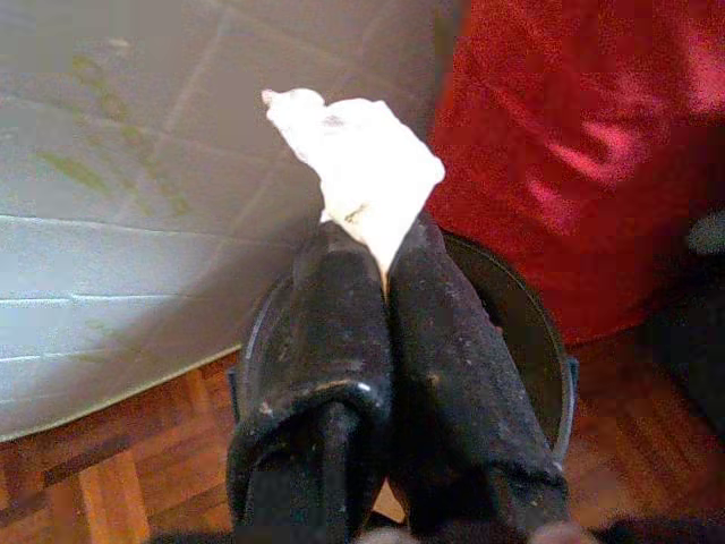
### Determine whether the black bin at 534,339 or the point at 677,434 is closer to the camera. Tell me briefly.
Going with the black bin at 534,339.

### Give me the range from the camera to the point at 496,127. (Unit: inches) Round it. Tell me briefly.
Approximately 12 inches.

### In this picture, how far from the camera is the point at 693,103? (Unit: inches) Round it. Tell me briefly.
The camera is 10 inches from the point at 693,103.

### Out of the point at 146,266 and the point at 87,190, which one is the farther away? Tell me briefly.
It would be the point at 146,266.

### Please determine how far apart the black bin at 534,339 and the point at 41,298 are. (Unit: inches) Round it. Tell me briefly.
About 18 inches, straight-line.

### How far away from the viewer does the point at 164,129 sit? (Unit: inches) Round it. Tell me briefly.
Roughly 13 inches from the viewpoint.

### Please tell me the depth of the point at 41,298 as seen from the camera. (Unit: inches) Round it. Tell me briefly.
Maybe 16 inches.

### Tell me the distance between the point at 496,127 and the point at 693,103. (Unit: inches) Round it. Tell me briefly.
About 4 inches apart.

